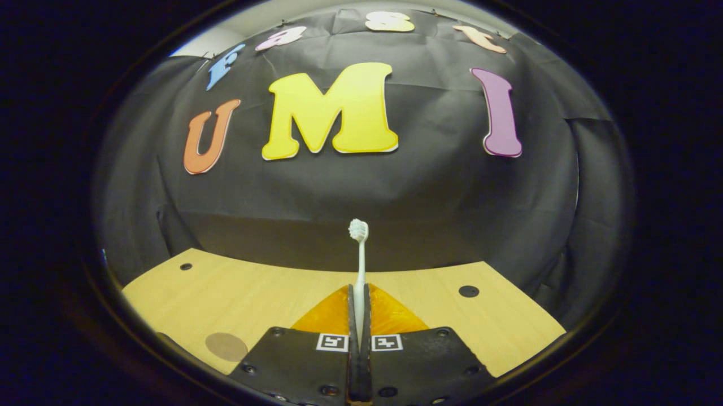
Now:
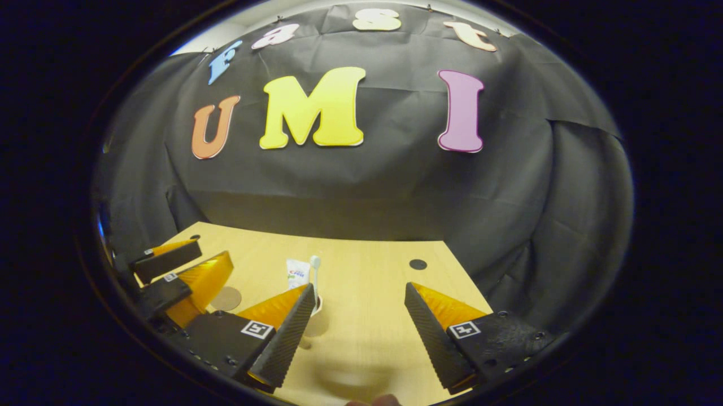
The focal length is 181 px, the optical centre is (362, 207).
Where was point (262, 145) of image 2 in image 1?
[265, 155]
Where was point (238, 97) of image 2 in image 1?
[238, 100]
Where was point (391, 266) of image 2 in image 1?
[439, 296]
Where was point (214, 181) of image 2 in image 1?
[207, 200]
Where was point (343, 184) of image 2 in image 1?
[375, 202]
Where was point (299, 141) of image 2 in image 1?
[314, 148]
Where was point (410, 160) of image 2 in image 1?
[454, 168]
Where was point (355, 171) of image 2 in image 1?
[389, 183]
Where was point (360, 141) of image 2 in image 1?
[395, 146]
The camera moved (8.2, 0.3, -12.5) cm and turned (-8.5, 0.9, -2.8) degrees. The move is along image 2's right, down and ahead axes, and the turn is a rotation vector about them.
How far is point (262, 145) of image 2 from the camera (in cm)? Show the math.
Match in image 1: (265, 155)
Lens distortion: too large to triangulate
Depth ≈ 50.9 cm
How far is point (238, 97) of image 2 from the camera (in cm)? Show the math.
Match in image 1: (238, 100)
Lens distortion: too large to triangulate
Depth ≈ 44.6 cm
